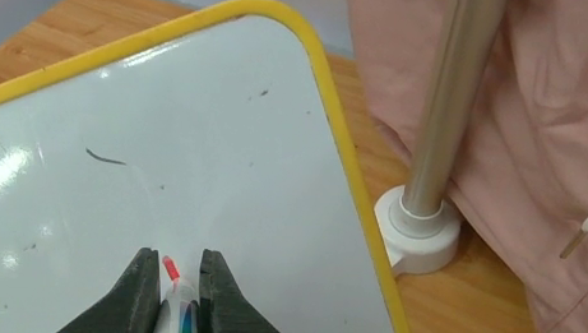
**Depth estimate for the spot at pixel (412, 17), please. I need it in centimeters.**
It's roughly 31 cm from the lens.

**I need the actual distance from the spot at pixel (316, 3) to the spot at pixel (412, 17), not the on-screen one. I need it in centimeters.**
Best guess: 25 cm.

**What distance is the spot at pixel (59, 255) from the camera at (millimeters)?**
Depth: 170 mm.

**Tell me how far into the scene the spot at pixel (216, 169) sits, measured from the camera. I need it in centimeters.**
The depth is 18 cm.

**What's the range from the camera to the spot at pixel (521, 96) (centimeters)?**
Its depth is about 27 cm.

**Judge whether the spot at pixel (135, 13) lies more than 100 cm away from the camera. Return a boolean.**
False

